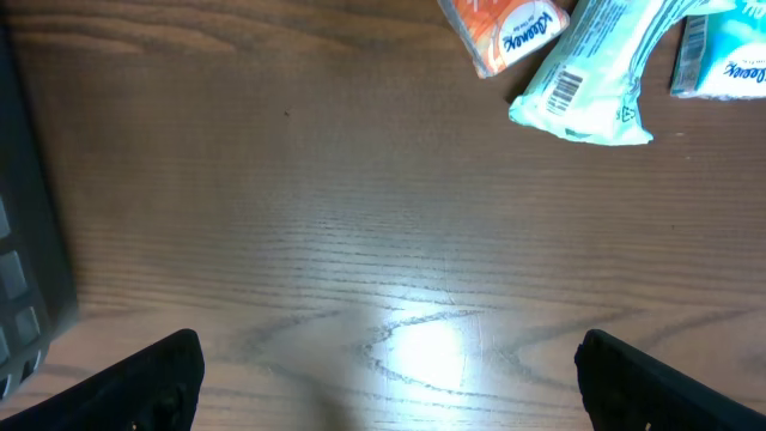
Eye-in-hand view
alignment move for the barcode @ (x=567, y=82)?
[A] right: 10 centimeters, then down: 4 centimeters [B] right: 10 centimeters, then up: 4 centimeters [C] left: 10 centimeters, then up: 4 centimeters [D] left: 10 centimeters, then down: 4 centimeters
[B]
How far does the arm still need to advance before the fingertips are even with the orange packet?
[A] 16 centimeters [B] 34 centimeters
[A]
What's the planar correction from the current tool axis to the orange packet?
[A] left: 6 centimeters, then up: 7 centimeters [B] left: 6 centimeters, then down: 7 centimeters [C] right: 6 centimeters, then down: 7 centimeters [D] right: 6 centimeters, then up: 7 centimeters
[D]
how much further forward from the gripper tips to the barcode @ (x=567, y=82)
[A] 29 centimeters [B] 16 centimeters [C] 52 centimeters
[B]
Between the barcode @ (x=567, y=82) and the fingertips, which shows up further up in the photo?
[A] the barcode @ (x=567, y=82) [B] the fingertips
[A]
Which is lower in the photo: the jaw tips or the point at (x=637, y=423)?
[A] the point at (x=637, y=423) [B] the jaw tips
[A]
